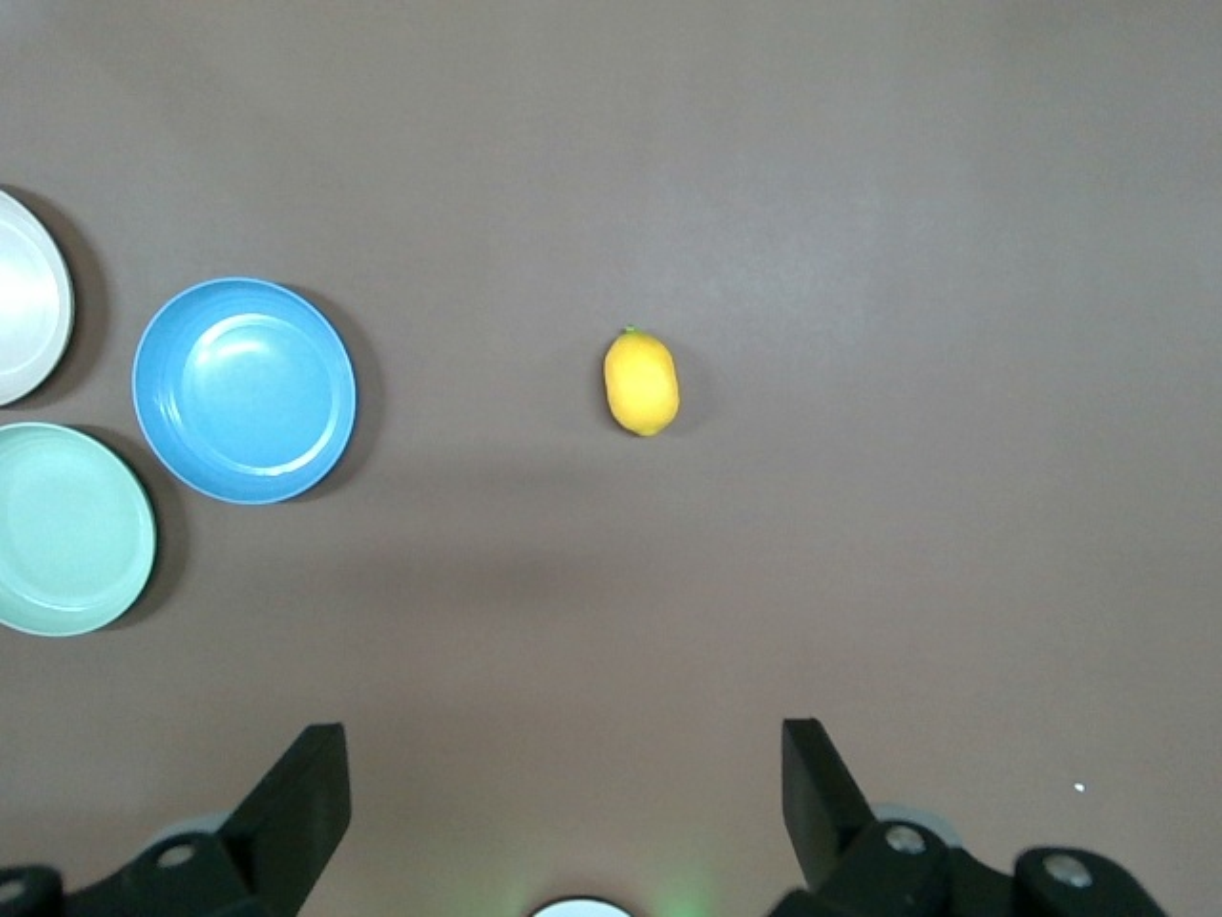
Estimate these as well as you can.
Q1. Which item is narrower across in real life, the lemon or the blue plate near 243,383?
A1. the lemon

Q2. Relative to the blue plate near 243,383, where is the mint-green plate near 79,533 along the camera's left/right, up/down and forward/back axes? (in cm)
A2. 16.5 centimetres left, 13.7 centimetres down and 2.2 centimetres forward

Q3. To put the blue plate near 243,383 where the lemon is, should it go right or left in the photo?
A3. right

